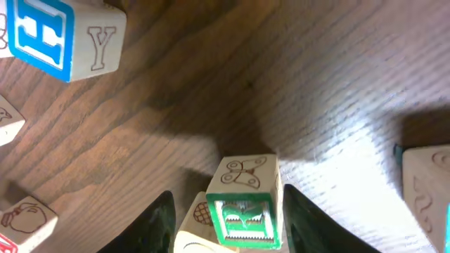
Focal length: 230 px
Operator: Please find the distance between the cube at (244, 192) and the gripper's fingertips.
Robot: 1.3 cm
